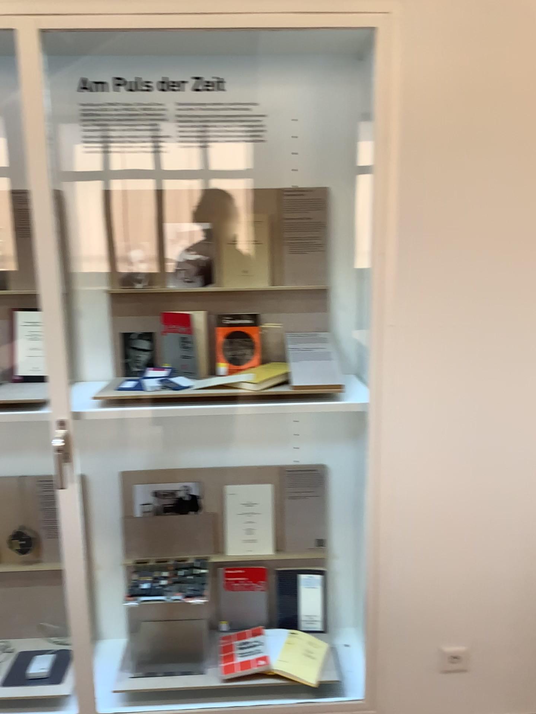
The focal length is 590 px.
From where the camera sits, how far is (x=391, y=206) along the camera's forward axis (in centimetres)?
156

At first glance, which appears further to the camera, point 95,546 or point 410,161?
point 95,546

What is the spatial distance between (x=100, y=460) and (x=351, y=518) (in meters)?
0.91

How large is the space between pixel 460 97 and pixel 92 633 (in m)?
2.04

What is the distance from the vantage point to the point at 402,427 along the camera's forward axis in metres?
1.69

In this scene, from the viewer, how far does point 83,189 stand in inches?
73.8

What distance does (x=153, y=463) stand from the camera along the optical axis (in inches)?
81.3

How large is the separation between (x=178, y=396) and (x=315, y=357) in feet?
1.57

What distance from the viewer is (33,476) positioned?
2012 mm

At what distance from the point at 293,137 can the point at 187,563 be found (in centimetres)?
148

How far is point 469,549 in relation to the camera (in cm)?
177

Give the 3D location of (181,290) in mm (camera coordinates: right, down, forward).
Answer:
(-277, -191, 1919)

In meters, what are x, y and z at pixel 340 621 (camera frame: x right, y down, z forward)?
(0.26, 0.97, 2.11)

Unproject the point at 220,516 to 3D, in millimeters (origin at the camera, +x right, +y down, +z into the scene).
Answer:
(-163, 588, 2088)

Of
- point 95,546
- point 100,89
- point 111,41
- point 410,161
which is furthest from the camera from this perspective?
point 95,546

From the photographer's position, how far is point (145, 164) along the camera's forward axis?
6.16 feet

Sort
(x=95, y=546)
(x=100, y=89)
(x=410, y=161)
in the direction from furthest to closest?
1. (x=95, y=546)
2. (x=100, y=89)
3. (x=410, y=161)

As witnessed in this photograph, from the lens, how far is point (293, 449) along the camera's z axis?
2.08 meters

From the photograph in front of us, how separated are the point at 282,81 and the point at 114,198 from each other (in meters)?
0.64

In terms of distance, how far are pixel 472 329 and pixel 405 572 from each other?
0.75m

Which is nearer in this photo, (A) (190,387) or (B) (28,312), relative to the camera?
(A) (190,387)

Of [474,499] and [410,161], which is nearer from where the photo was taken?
[410,161]

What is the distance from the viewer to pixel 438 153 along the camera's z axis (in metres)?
1.55
